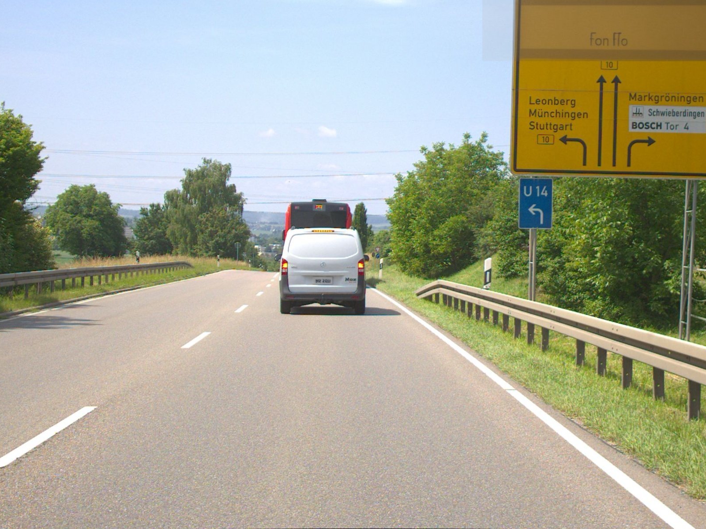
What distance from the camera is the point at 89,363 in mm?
18805

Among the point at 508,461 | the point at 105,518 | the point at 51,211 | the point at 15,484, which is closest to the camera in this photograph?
the point at 105,518

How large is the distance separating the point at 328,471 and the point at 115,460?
5.18 feet

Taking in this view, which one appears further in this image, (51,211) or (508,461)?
(51,211)

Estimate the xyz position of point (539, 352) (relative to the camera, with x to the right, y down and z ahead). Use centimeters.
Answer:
(234, 110, 1897)

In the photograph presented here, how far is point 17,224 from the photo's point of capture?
157ft

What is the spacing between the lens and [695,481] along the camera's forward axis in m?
9.49

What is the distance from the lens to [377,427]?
1252 centimetres

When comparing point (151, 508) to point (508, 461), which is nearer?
point (151, 508)

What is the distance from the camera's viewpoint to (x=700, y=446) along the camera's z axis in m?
10.4

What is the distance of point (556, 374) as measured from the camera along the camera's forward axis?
52.2 ft

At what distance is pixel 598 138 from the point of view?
2669cm

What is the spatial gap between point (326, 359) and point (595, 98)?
9485 mm

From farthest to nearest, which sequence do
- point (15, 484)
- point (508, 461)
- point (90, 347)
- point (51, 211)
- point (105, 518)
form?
point (51, 211) → point (90, 347) → point (508, 461) → point (15, 484) → point (105, 518)

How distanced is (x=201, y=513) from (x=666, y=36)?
19923 millimetres

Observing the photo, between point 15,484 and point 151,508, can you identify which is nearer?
point 151,508

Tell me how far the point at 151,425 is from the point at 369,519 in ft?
14.6

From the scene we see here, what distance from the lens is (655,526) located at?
27.1 ft

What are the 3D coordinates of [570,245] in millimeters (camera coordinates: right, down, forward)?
(5753, -490, 39959)

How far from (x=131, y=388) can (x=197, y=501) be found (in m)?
6.86

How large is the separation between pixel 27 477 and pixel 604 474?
378 cm

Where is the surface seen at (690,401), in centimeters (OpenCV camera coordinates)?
(310, 126, 1388)

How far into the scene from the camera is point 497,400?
1474cm
